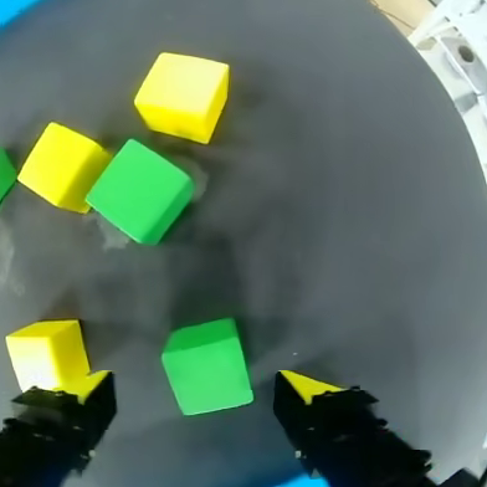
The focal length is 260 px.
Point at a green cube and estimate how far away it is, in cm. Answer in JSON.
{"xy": [206, 365], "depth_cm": 8.7}
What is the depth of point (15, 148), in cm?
11.1
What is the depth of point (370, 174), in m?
0.103
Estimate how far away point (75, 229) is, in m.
0.115
